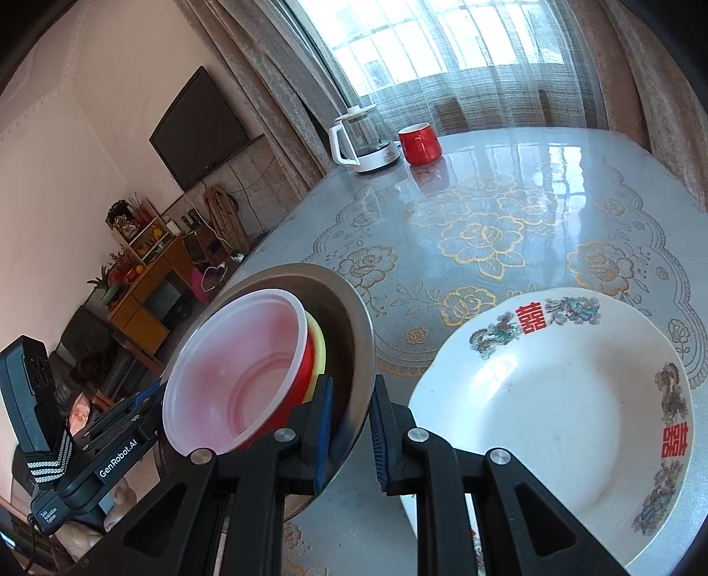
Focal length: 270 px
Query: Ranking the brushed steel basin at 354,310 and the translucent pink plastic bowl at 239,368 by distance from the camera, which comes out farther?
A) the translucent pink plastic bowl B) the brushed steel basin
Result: A)
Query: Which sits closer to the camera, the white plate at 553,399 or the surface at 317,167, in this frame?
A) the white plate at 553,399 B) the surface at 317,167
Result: A)
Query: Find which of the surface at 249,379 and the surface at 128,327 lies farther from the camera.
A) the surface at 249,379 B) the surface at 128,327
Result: B)
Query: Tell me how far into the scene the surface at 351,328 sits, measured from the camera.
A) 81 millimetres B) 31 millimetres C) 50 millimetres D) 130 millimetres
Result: D)
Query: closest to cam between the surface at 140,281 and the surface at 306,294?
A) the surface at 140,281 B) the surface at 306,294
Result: B)
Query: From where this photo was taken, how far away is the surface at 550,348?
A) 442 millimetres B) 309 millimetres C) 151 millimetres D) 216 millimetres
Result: C)
